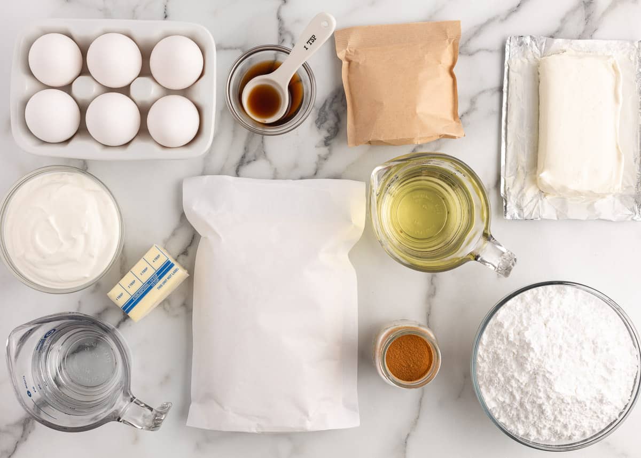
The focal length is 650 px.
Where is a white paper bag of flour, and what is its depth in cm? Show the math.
Position in the image: (275, 303)
Edge pixels: (275, 179), (275, 429)
Span in pixels = 429 - 179 = 250 px
Real span ~ 20.9 cm
Distance from the camera = focal length * real span / span in pixels = 650 * 20.9 / 250 = 54.3 cm
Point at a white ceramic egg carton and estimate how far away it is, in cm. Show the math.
Position in the image: (135, 90)
Edge pixels: (12, 90), (214, 88)
Span in pixels = sqrt((214 - 12)**2 + (90 - 88)**2) = 202 px
Real span ~ 15.9 cm
Distance from the camera = focal length * real span / span in pixels = 650 * 15.9 / 202 = 51.2 cm
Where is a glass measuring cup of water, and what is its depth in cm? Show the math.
Position in the image: (76, 374)
Edge pixels: (9, 335), (160, 424)
Span in pixels = sqrt((160 - 9)**2 + (424 - 335)**2) = 175 px
Real span ~ 14.2 cm
Distance from the camera = focal length * real span / span in pixels = 650 * 14.2 / 175 = 52.7 cm
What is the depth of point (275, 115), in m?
0.549
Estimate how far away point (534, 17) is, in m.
0.564
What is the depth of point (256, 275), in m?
0.537
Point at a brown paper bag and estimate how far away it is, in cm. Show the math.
Position in the image: (400, 82)
Edge pixels: (397, 24), (403, 144)
Span in pixels = sqrt((403 - 397)**2 + (144 - 24)**2) = 120 px
Real span ~ 10.0 cm
Distance from the camera = focal length * real span / span in pixels = 650 * 10.0 / 120 = 54.2 cm
